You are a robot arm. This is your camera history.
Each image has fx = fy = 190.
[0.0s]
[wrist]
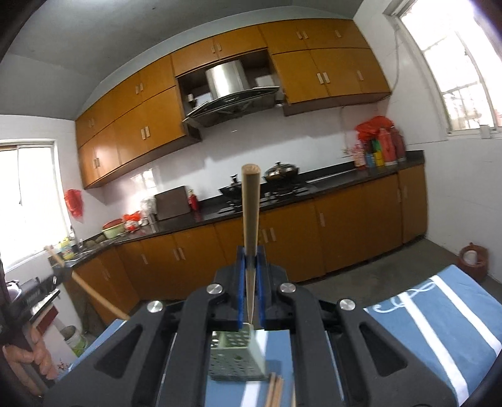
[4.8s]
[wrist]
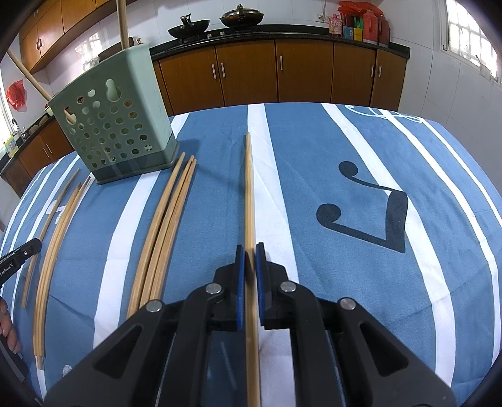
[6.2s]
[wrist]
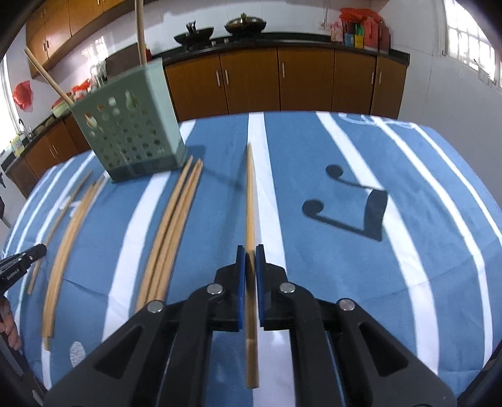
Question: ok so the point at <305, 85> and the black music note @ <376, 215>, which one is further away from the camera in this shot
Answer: the point at <305, 85>

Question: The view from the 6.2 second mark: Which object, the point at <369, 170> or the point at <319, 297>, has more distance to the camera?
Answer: the point at <369, 170>

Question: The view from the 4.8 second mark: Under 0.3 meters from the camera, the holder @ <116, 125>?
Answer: yes

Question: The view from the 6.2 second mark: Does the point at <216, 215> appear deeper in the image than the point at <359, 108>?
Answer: no

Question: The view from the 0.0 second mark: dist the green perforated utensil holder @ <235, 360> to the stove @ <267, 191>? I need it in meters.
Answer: 1.48 meters

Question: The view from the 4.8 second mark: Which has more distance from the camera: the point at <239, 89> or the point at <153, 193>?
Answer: the point at <239, 89>

